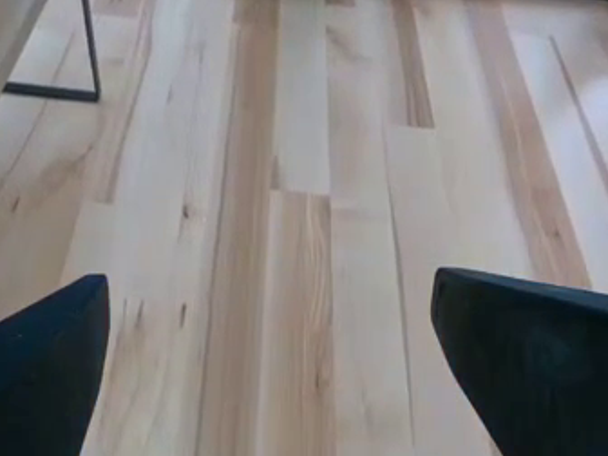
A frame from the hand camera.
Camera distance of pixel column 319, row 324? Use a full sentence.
The z-distance from the camera to pixel column 319, row 324 is 38.0 cm.
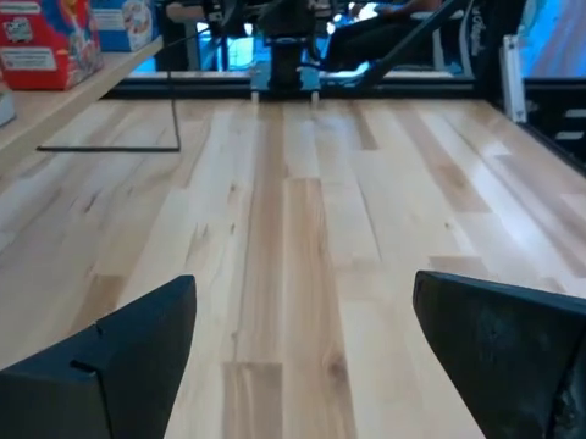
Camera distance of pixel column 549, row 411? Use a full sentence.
The z-distance from the camera to pixel column 549, row 411 is 6.5 cm.
